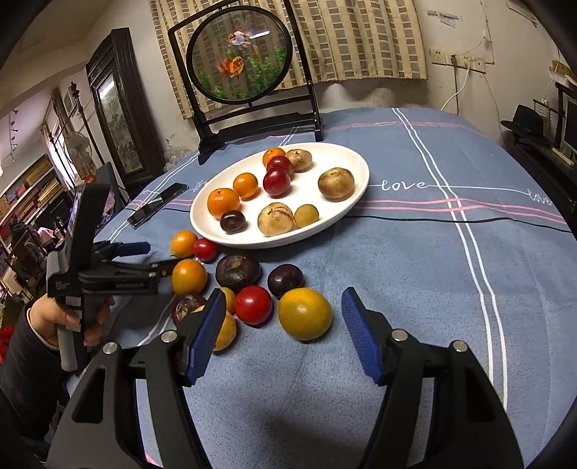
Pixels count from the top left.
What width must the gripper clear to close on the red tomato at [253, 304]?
It measures about 1.3 in.
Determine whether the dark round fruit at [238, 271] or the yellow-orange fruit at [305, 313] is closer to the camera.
Pretty sure it's the yellow-orange fruit.
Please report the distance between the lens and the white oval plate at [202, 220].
Looks like 11.4 in.
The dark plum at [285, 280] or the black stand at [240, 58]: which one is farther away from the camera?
I think the black stand.
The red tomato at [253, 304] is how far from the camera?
6.6 in from the camera.
